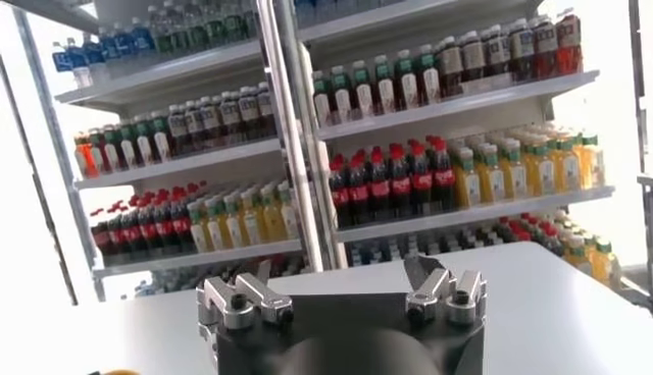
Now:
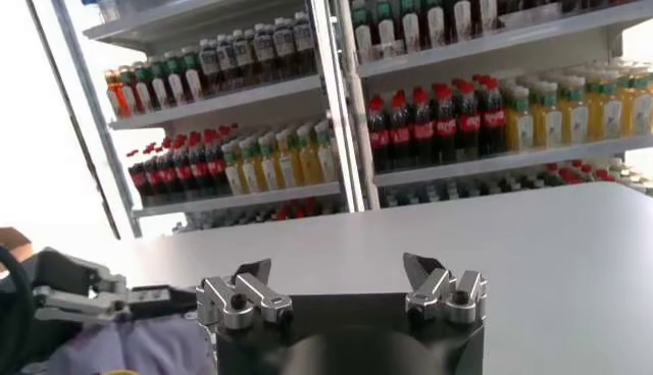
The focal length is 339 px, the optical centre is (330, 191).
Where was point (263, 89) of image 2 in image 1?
[229, 150]
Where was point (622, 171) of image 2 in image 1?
[566, 223]
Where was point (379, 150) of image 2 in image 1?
[339, 207]
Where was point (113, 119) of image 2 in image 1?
[79, 178]
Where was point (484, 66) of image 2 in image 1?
[432, 129]
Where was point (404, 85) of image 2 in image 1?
[361, 146]
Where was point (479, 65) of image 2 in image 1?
[428, 129]
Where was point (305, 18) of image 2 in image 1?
[267, 87]
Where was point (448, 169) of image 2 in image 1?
[405, 225]
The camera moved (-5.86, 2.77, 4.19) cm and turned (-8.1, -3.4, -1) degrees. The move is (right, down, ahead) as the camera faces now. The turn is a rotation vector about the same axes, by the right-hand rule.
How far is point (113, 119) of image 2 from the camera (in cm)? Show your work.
In image 1: (79, 178)
Lens distortion: small
Without the rotation = (79, 178) rotated by (8.1, 3.4, 1) degrees = (106, 127)
Disparity in y = 127 - 119 = 8 px, too small to triangulate
Depth by eye ≈ 136.3 cm
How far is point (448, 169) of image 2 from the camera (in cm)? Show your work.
In image 1: (405, 225)
Lens distortion: small
Without the rotation = (405, 225) rotated by (8.1, 3.4, 1) degrees = (426, 179)
Disparity in x = 426 - 448 = -22 px
Pixels from centre = 426 - 330 = 96 px
Depth = (focal length * move right - pixels from centre * move ahead) / disparity = (339 * (-5.86) - 96 * 4.19) / (-22) = (-1986.54 - 402.24) / (-22) = -2388.78 / (-22) = 108.6 cm
